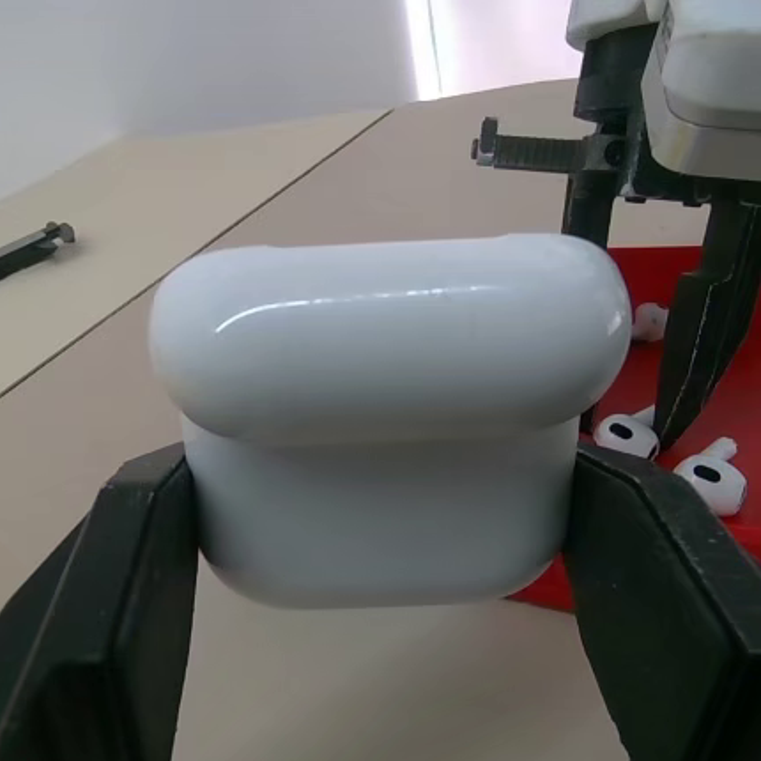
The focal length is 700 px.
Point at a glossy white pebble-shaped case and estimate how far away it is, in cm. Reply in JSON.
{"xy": [383, 399], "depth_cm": 7.3}
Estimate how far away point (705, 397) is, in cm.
19.1
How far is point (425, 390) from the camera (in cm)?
7.3
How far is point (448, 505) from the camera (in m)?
0.086
